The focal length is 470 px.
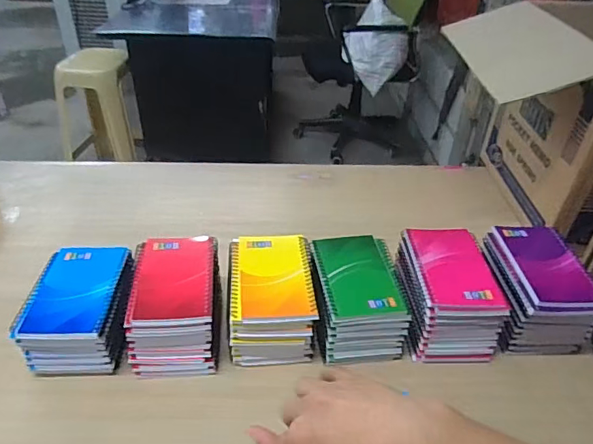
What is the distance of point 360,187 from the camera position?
0.904m

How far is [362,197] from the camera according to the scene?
891 mm

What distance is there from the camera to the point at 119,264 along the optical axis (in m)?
0.561

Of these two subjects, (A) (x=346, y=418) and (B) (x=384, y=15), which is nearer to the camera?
(A) (x=346, y=418)

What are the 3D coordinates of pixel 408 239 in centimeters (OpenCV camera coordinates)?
(14.1, 2.2, 59.2)

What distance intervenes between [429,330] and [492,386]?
0.460 feet

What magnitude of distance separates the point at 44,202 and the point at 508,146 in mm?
822

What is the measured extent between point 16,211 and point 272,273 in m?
0.510

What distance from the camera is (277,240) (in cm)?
59.3

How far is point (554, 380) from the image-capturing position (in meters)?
0.578

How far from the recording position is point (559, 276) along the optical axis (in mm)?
556

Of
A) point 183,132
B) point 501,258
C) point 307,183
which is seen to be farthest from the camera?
point 183,132

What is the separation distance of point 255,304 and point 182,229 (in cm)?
36.9

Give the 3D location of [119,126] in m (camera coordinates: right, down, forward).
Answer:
(-0.933, -0.500, 2.478)

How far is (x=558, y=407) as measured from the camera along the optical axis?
1.873 ft

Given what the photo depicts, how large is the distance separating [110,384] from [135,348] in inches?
1.88

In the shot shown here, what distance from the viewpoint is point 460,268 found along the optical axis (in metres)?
0.542

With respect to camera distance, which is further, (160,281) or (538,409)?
(538,409)

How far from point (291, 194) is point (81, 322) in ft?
1.492

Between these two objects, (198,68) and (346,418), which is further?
(198,68)

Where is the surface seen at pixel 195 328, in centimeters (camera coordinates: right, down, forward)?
(-10.6, 11.3, 49.7)

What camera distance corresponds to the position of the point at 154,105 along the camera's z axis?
99.12 inches

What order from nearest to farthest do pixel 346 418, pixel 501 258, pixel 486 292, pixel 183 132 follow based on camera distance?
pixel 346 418, pixel 486 292, pixel 501 258, pixel 183 132
